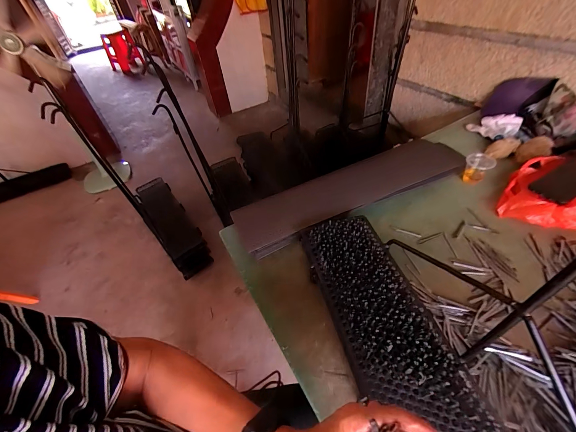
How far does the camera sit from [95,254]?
4.423 feet

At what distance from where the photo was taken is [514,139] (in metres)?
0.771

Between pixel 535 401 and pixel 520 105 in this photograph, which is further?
pixel 520 105

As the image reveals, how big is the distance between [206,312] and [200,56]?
1.830 meters

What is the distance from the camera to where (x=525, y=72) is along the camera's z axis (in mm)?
895

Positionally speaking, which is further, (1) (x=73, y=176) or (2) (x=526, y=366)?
(1) (x=73, y=176)

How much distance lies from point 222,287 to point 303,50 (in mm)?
1007

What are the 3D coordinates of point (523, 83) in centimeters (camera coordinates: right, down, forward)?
(78.7, -44.3, 89.7)

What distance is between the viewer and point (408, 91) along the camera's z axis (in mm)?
1311

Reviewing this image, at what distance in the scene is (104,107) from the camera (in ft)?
7.713

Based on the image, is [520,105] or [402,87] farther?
[402,87]

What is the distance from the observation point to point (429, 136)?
0.913 meters

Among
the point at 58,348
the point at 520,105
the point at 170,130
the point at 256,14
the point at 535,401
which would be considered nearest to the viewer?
the point at 58,348

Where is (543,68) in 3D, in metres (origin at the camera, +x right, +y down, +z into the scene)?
(0.810, -0.467, 0.853)

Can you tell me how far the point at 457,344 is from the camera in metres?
0.446

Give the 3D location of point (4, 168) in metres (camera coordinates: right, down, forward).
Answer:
(-1.679, -0.281, 1.590)

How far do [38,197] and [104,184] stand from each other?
36.9cm

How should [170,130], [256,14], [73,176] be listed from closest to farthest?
[73,176] → [256,14] → [170,130]

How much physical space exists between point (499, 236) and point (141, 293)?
52.40 inches

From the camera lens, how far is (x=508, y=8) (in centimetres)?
89.0

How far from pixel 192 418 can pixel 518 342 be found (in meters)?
0.505

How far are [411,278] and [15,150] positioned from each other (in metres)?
2.213

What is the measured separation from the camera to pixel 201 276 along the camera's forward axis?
1.267 metres
